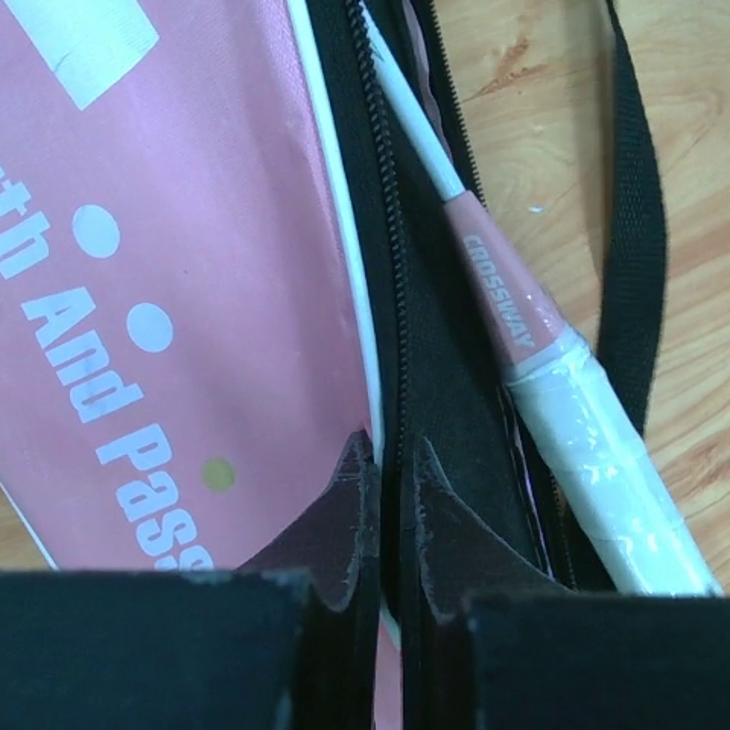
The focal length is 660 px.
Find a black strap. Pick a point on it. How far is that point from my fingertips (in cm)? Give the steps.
Where the fingertips would meet: pixel (392, 448), depth: about 14.9 cm
Black strap: pixel (634, 274), depth: about 20.6 cm
Forward = object depth - fingertip depth = 20.6 - 14.9 = 5.7 cm
Right of the fingertips: about 7.6 cm
Down from the fingertips: about -4.8 cm
Straight-line distance = sqrt(forward^2 + right^2 + down^2) = sqrt(5.7^2 + 7.6^2 + (-4.8)^2) = 10.6 cm
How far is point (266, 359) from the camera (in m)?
0.173
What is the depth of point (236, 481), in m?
0.174
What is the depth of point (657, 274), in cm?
20.7
